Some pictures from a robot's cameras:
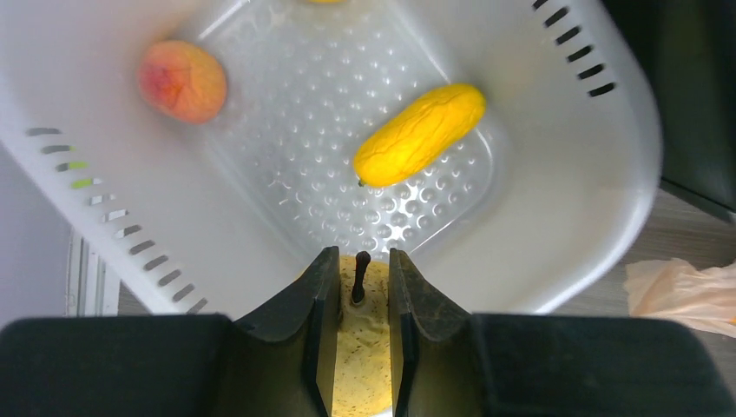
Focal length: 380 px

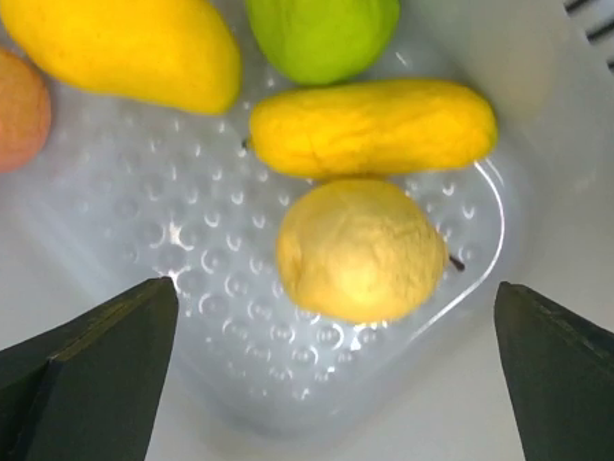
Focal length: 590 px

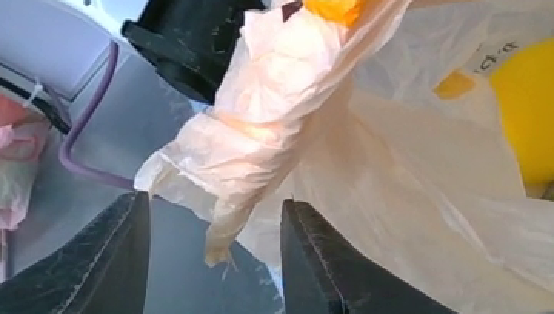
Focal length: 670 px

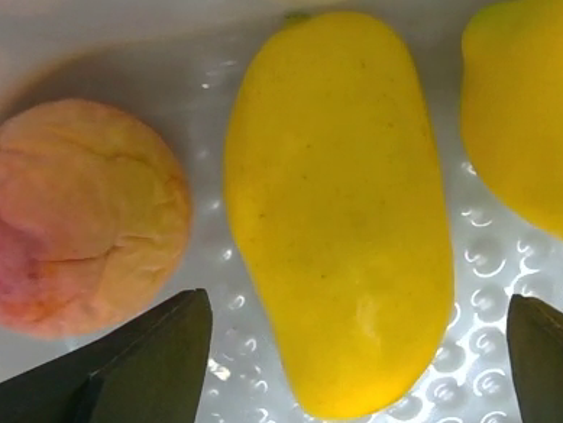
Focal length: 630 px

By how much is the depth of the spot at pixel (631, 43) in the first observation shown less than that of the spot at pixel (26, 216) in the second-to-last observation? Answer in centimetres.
58
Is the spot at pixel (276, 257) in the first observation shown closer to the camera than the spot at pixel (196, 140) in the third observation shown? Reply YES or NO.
NO
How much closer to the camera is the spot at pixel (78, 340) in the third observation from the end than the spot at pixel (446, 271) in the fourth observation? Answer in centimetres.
6
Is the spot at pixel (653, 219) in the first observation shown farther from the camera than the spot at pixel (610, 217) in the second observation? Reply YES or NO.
YES
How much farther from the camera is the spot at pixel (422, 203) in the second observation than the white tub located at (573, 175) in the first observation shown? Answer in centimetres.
7
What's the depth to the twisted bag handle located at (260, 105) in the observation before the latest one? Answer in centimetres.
14
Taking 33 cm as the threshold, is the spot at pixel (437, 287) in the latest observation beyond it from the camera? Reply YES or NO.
NO
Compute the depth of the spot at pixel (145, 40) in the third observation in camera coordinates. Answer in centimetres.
44
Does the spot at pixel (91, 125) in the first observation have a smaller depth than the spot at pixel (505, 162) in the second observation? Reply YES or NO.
YES
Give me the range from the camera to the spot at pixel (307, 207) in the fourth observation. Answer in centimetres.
16
